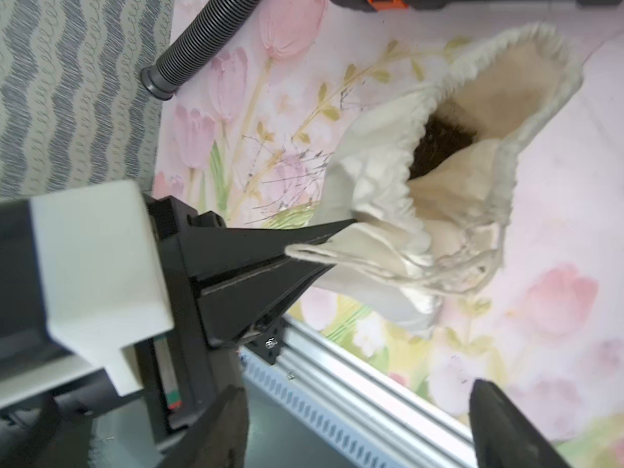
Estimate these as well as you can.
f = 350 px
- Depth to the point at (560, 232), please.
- 301 millimetres
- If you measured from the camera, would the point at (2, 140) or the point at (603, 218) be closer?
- The point at (603, 218)
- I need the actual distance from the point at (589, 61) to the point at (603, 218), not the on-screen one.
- 133 millimetres
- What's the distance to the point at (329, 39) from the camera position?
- 419 millimetres
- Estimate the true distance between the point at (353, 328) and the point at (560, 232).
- 262 millimetres
